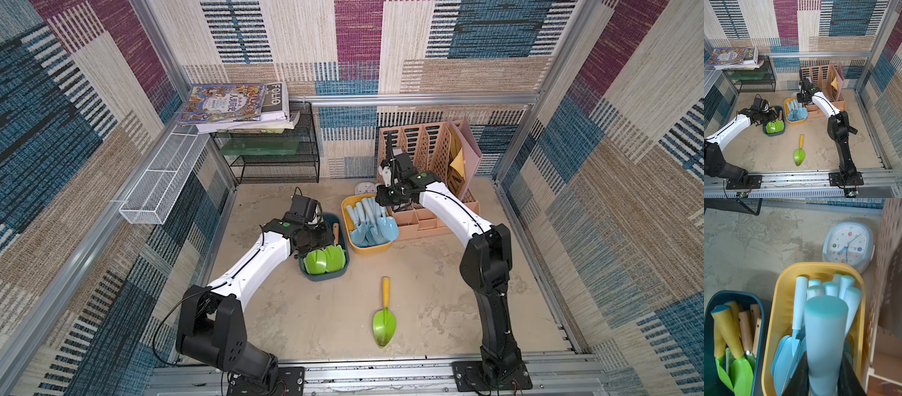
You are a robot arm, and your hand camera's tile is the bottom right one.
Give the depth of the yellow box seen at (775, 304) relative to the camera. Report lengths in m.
0.228m
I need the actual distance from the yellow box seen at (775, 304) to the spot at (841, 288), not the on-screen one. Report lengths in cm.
12.8cm
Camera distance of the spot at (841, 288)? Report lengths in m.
0.173m
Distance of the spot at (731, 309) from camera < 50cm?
Yes
